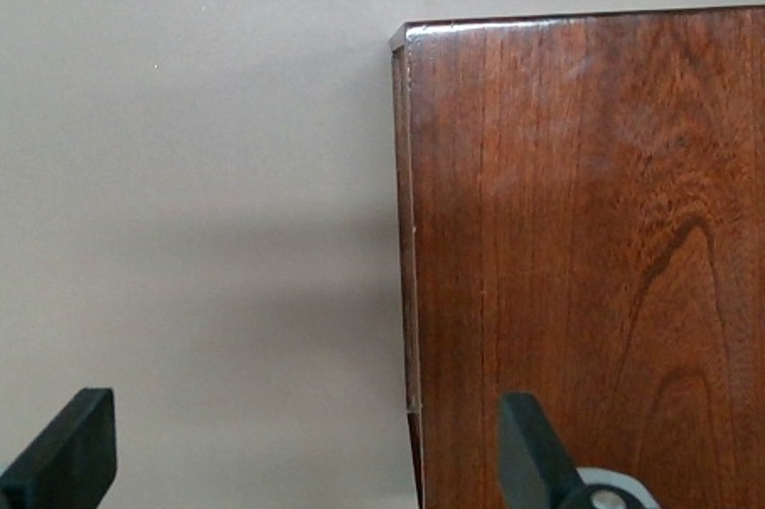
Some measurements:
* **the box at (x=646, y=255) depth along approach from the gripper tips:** 20 cm
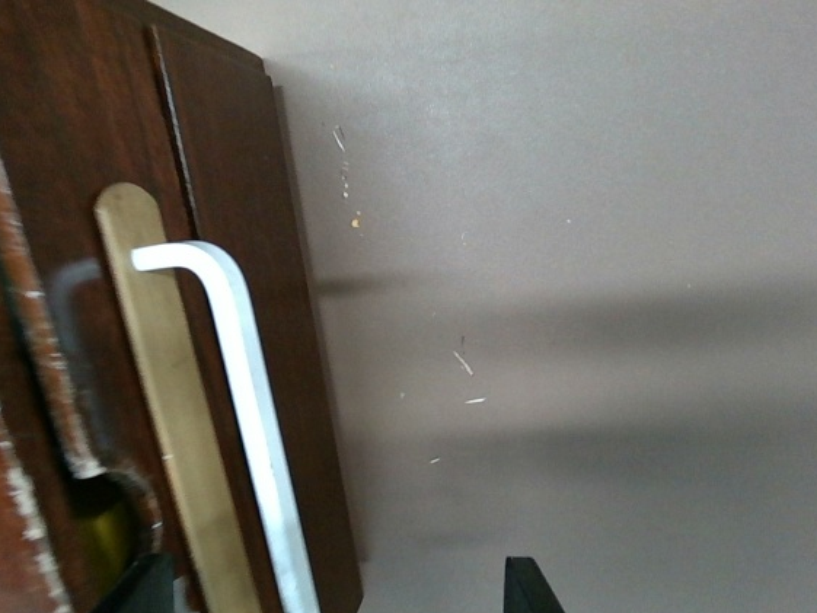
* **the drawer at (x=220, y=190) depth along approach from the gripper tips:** 9 cm
